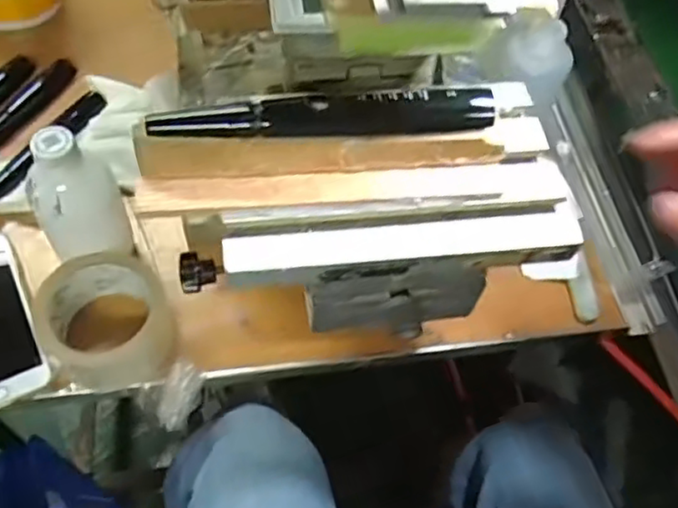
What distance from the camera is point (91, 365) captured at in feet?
1.642

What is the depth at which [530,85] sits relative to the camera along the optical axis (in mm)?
605

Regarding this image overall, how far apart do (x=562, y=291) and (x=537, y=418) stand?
0.137 meters

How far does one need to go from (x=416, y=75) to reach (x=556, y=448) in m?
0.371

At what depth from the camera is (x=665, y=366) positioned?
689 millimetres

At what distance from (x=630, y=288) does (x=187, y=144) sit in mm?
444

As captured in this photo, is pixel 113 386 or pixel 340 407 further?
pixel 340 407

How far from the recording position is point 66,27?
2.398 ft

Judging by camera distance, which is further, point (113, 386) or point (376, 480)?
point (376, 480)

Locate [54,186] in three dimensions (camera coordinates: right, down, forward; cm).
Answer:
(-20.7, -4.9, 48.1)

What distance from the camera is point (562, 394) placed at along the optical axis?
122.8cm

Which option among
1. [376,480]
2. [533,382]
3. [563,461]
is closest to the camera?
[563,461]

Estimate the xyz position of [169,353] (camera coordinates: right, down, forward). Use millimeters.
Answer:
(-139, 81, 540)

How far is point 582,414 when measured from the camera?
1.213m

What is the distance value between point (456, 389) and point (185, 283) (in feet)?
2.485

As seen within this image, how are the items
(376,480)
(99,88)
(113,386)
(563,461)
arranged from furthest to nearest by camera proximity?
(376,480) > (99,88) > (563,461) > (113,386)

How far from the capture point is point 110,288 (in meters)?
0.558

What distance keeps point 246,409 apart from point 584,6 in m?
0.516

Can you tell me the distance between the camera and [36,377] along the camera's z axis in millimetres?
509

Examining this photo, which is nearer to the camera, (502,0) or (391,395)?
(502,0)

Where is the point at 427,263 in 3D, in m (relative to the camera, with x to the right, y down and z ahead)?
(0.046, 0.005, 0.344)

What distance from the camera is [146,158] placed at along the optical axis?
0.338 m

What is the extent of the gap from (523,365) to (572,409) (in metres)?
0.114
